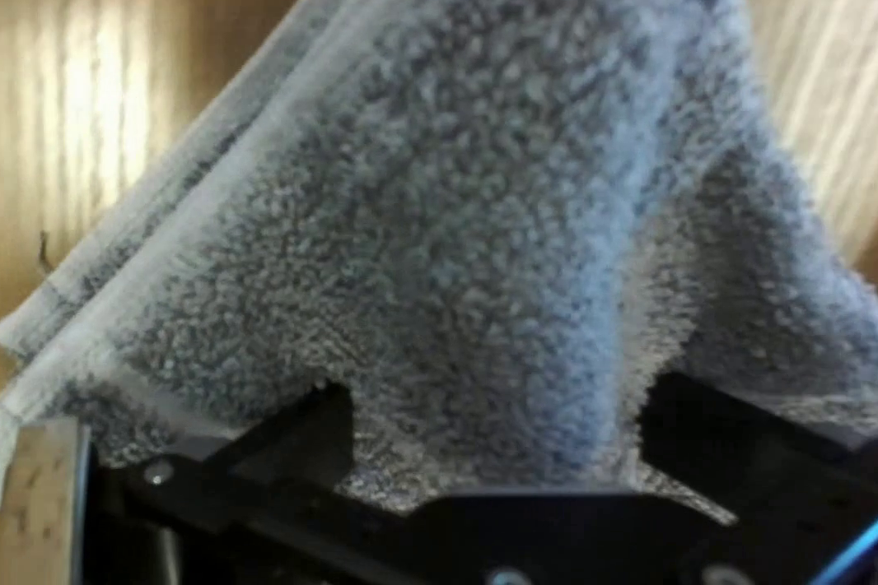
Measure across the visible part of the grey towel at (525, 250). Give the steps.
Physical span ~ 14.6 cm
Endpoints: (75, 250), (832, 250)
Span in pixels = 832 - 75 = 757 px
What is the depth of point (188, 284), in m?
0.111
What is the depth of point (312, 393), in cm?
12.0
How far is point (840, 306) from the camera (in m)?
0.116
